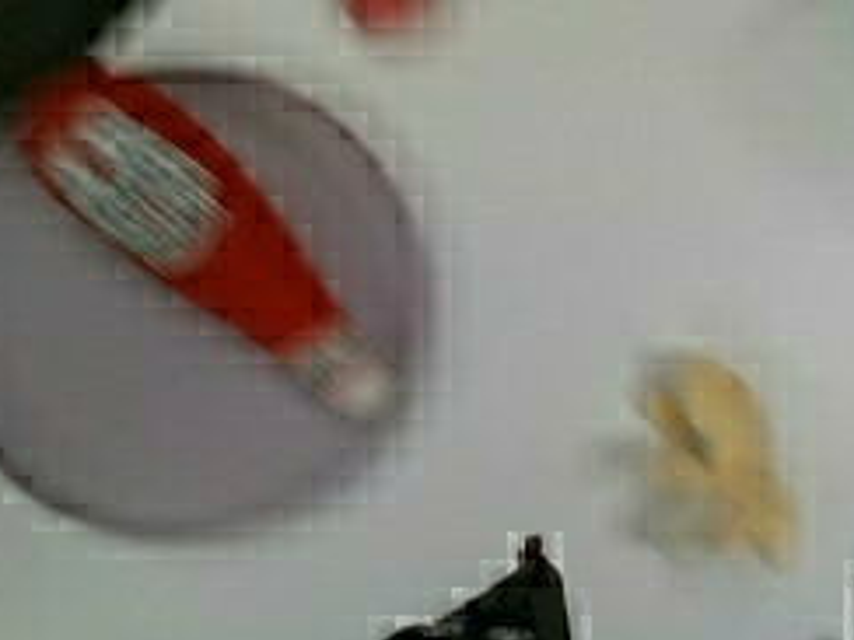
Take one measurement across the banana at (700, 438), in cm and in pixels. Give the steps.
Actual size ≈ 10.5 cm
Endpoints: (676, 363), (738, 553)
Size in the image = √((738 - 676)² + (553 - 363)²) = 200 px
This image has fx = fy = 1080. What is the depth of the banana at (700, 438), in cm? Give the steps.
Depth = focal length × actual size / size in the image = 1080 × 10.5 / 200 = 56.7 cm
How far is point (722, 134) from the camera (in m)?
0.57
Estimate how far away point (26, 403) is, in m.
0.54
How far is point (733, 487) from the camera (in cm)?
56.6
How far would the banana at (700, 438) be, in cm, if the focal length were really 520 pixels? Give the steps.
Depth = focal length × actual size / size in the image = 520 × 10.5 / 200 = 27.3 cm
